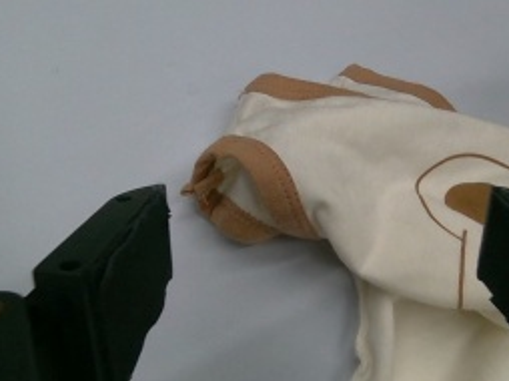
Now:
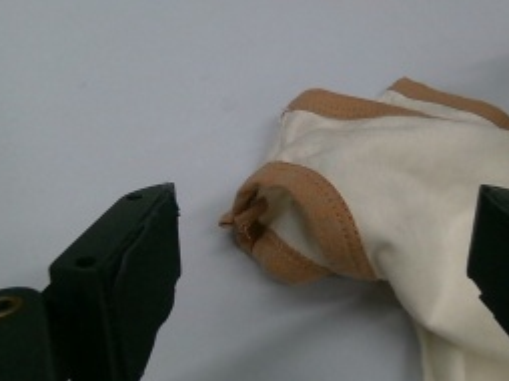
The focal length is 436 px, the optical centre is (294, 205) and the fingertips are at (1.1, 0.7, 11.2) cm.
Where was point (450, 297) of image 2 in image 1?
[382, 250]
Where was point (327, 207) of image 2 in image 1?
[271, 172]
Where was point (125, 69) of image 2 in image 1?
[96, 57]
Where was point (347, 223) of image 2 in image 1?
[288, 185]
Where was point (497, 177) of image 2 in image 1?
[427, 149]
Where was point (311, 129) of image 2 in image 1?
[263, 108]
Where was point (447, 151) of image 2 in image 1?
[382, 126]
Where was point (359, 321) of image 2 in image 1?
[304, 273]
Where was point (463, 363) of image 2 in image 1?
[392, 307]
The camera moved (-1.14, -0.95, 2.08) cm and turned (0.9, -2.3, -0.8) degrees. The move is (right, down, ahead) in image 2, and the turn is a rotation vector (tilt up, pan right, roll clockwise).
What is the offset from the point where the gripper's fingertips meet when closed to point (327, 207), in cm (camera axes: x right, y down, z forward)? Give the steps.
Match in image 1: (271, 172)
Lens distortion: small
Without the rotation = (271, 172) rotated by (-0.9, 2.3, 0.8) degrees = (289, 179)
Shift in x = 289 - 327 = -38 px
Pixels from centre = 289 - 294 = -5 px
Depth = (focal length · move right - pixels from centre · move ahead) / shift = (436 · (-1.14) - (-5) · 2.08) / (-38) = (-497.04 - (-10.4)) / (-38) = -486.64 / (-38) = 12.8 cm
Right of the camera = (x - centre x) · depth / focal length = (327 - 294) · 12.8 / 436 = 1.0 cm
Down from the camera = (y - centre y) · depth / focal length = (207 - 205) · 12.8 / 436 = 0.1 cm
From the fingertips = (right, down, depth) - fingertips = (1.0, 0.1, 12.8) - (1.1, 0.7, 11.2) = (-0.1, -0.6, 1.6) cm
Is that point where the fingertips would close? no
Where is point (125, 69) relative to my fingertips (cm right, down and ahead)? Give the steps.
Match in image 1: (96, 57)
Lens distortion: small
Without the rotation = (96, 57) rotated by (-0.9, 2.3, 0.8) degrees = (120, 64)
Shift in x = 120 - 125 = -5 px, too small to triangulate
Estimated depth ≈ 19.5 cm
Right of the camera = (x - centre x) · depth / focal length = (125 - 294) · 19.5 / 436 = -7.6 cm
Down from the camera = (y - centre y) · depth / focal length = (69 - 205) · 19.5 / 436 = -6.1 cm
From the fingertips = (right, down, depth) - fingertips = (-7.6, -6.1, 19.5) - (1.1, 0.7, 11.2) = (-8.7, -6.8, 8.3) cm
Is that point where the fingertips would close? no
